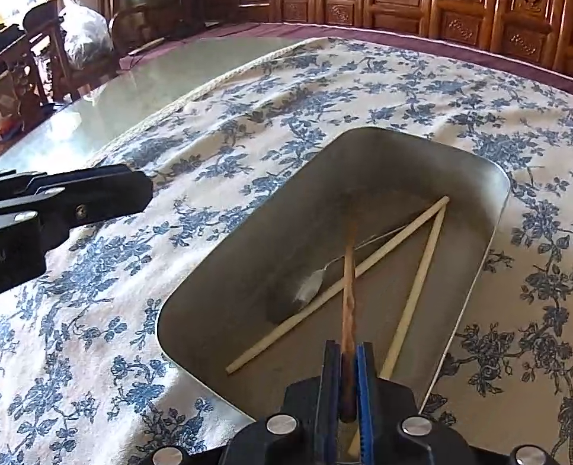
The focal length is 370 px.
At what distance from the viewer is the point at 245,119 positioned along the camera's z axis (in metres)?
0.400

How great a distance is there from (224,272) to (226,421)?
7.8cm

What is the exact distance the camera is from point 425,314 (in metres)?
0.197

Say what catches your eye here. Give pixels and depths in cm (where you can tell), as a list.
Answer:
- dark brown chopstick [348, 279]
- metal spoon [314, 282]: 22.5 cm
- metal tray [492, 196]: 21.4 cm

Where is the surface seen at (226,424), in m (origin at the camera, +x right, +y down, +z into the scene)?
(-0.034, 0.097, 0.168)

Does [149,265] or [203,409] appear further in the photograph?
[149,265]

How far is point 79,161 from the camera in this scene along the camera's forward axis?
1.417 feet

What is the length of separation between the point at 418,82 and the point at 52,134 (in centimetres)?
62.0

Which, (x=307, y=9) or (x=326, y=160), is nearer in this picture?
(x=326, y=160)

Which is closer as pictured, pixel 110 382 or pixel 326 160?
pixel 110 382

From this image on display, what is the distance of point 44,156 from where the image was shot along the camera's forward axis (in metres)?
0.485

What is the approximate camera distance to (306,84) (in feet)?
1.527

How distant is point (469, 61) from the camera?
33.63 inches

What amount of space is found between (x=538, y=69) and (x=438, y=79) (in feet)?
2.252

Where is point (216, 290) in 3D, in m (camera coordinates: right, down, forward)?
(-0.038, 0.030, 0.191)

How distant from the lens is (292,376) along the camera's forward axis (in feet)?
0.603

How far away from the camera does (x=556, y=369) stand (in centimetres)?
15.3

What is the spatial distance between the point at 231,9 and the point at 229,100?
1463 millimetres
